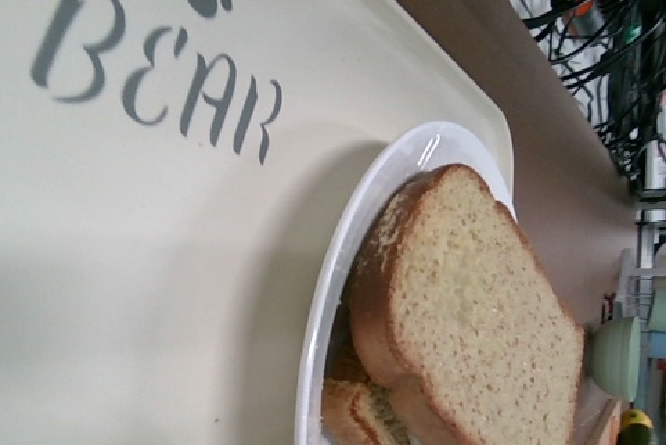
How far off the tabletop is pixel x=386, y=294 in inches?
Relative to the tabletop, the height of pixel x=386, y=294 is 1.6 in.
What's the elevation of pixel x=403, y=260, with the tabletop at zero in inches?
Pixel x=403, y=260 is 1.6 in above the tabletop.
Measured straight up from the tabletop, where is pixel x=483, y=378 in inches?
Measured up from the tabletop, pixel x=483, y=378 is at 2.3 in.
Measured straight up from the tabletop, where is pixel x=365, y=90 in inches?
Relative to the tabletop, the height of pixel x=365, y=90 is 0.0 in.
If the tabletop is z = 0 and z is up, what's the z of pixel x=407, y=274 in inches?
Measured up from the tabletop, pixel x=407, y=274 is at 1.6 in.
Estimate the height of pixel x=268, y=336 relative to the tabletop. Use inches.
Measured up from the tabletop, pixel x=268, y=336 is at 0.0 in.
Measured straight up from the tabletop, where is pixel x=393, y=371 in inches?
Measured up from the tabletop, pixel x=393, y=371 is at 1.6 in.
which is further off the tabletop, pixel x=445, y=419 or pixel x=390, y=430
Of pixel x=445, y=419 and pixel x=390, y=430, pixel x=445, y=419 is higher.
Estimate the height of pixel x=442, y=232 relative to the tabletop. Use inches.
Measured up from the tabletop, pixel x=442, y=232 is at 1.7 in.
